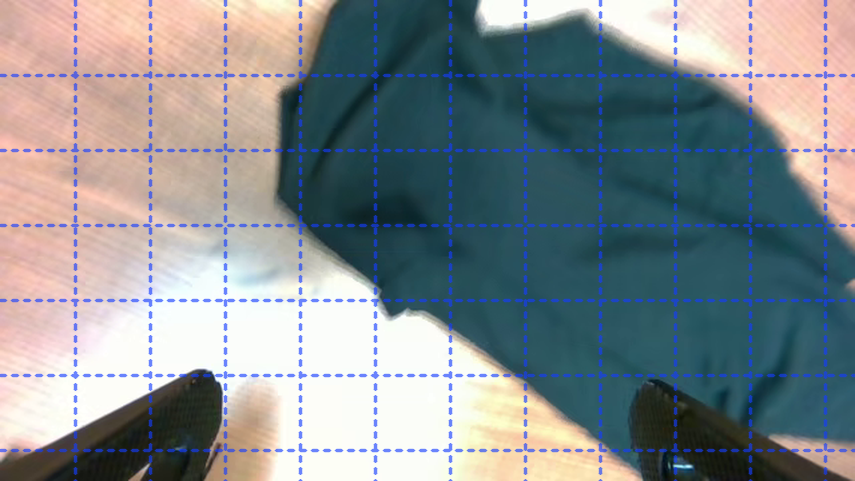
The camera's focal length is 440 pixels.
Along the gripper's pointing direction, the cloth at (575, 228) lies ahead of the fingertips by 21.9 cm.
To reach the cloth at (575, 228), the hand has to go right.
